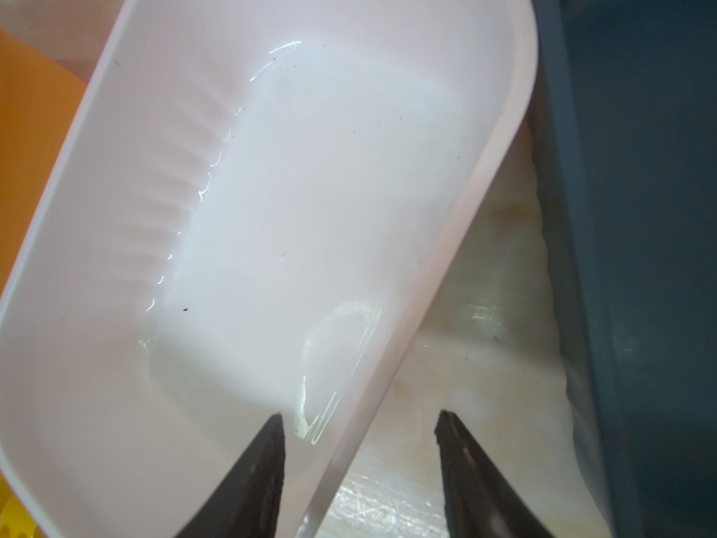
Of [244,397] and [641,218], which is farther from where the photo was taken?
[244,397]

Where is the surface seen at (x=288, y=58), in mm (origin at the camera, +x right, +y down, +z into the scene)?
(-39, -111, 169)

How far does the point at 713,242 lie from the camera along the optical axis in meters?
0.116

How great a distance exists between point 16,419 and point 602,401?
0.744ft

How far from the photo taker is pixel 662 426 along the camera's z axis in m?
0.120

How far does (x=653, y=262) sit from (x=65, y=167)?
250mm

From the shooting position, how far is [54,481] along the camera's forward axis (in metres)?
0.136

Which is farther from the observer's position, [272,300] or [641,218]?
[272,300]

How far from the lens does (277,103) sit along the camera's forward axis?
0.564 ft

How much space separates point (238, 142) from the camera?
18.0 centimetres

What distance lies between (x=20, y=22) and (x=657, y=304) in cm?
46.9

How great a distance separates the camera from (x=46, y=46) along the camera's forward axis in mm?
238

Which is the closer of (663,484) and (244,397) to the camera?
(663,484)

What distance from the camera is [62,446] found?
14.8 cm

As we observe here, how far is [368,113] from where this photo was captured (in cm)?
15.6

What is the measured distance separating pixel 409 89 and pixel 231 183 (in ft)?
0.368

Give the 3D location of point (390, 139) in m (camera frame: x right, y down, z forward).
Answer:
(0.016, -0.062, 0.153)

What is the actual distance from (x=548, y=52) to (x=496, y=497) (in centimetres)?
10.3

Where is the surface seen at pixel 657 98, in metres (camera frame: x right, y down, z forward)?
(0.124, -0.066, 0.123)

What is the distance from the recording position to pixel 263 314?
170 mm

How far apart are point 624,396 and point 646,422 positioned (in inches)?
0.43
